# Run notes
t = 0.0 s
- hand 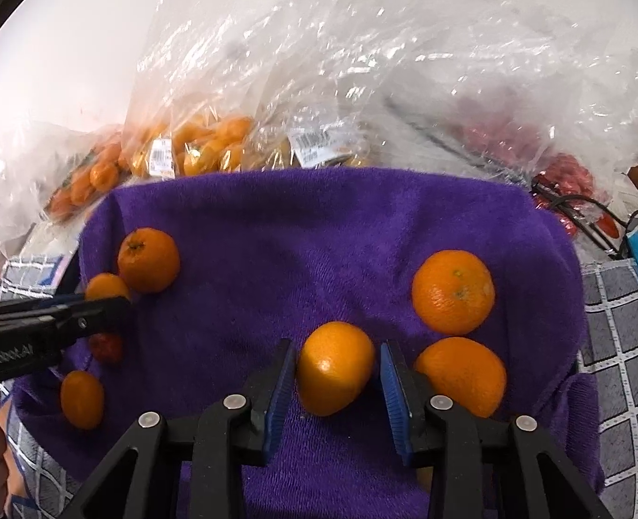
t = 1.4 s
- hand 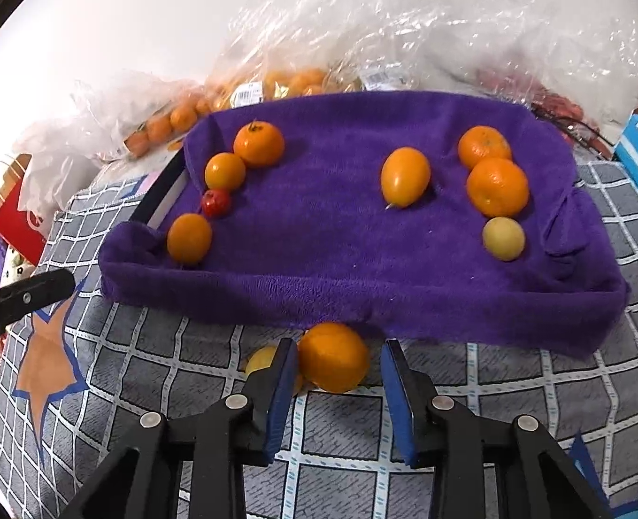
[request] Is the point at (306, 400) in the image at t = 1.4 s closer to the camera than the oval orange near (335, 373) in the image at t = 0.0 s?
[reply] no
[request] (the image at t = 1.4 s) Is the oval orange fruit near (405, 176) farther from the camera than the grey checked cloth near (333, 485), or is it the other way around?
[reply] the oval orange fruit
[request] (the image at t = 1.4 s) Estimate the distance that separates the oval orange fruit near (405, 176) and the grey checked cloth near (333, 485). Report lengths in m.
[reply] 0.174 meters
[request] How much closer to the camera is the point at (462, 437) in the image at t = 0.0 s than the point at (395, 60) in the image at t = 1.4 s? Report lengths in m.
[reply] 0.174 meters
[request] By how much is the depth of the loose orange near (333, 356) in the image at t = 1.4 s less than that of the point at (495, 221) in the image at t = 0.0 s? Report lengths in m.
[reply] 0.033 meters
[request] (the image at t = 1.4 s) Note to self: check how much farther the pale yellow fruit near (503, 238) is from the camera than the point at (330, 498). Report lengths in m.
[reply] 0.033 meters
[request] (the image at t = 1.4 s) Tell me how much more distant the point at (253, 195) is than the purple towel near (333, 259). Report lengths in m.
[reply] 0.050 meters
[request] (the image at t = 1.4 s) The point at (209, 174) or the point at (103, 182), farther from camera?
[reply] the point at (103, 182)
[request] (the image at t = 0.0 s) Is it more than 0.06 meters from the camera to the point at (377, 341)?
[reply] yes
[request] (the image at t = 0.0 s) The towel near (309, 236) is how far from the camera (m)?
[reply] 0.179 meters
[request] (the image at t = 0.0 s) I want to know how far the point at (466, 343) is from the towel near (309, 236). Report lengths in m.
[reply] 0.112 meters
